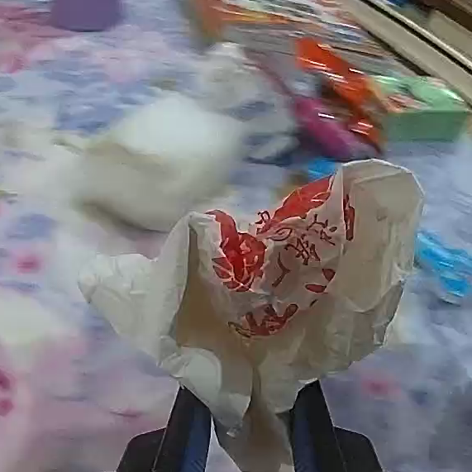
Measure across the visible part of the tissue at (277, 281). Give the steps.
Actual size ≈ 6.0 cm
Edges: (174, 376), (402, 168)
Size in pixels = √((402 - 174)² + (376 - 168)²) = 309 px
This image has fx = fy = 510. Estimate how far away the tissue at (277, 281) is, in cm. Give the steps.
Depth = focal length · actual size / size in pixels = 510 · 6.0 / 309 = 9.9 cm
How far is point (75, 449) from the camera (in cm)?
14.9
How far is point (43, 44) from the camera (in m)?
0.328
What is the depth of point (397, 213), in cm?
8.8
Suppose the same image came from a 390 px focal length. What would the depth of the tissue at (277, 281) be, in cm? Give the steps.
Depth = focal length · actual size / size in pixels = 390 · 6.0 / 309 = 7.6 cm
